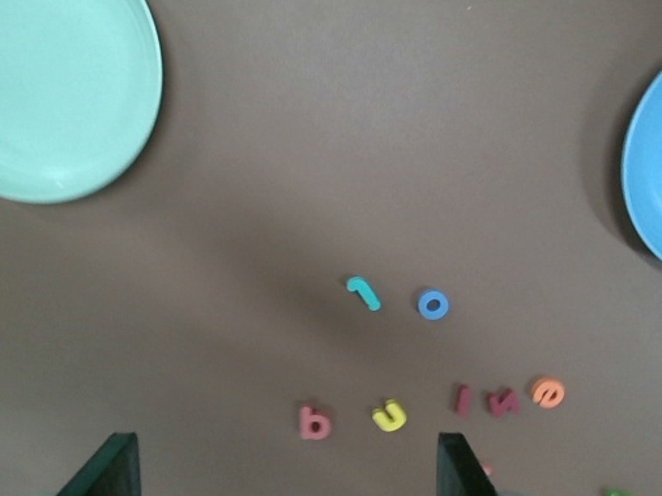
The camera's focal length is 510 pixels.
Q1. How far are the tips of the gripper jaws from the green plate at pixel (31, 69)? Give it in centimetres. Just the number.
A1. 35.7

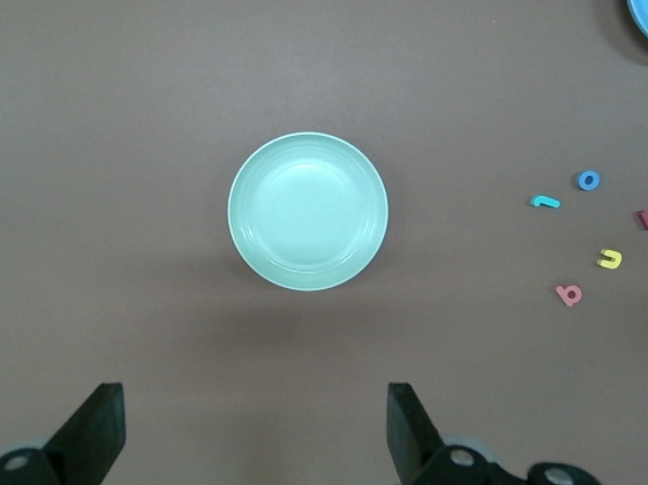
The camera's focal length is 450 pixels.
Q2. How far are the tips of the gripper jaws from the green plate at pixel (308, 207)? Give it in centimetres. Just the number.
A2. 41.7

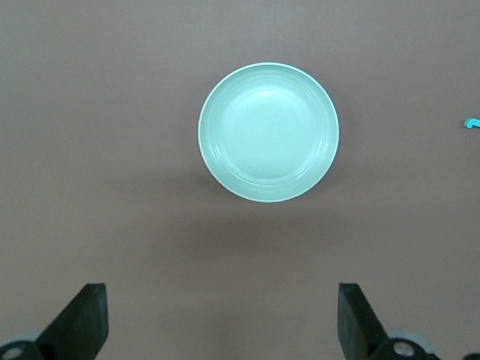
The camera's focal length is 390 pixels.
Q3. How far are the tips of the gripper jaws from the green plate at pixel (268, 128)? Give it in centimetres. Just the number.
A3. 41.7

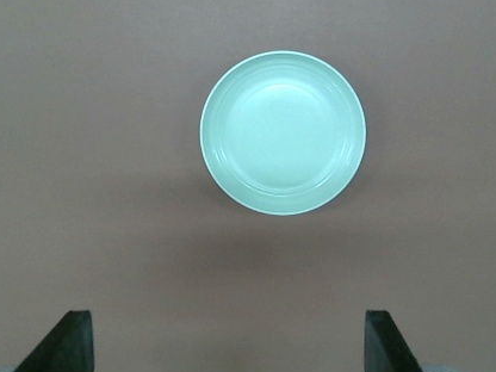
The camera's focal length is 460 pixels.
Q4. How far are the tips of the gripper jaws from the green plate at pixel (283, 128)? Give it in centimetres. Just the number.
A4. 41.7

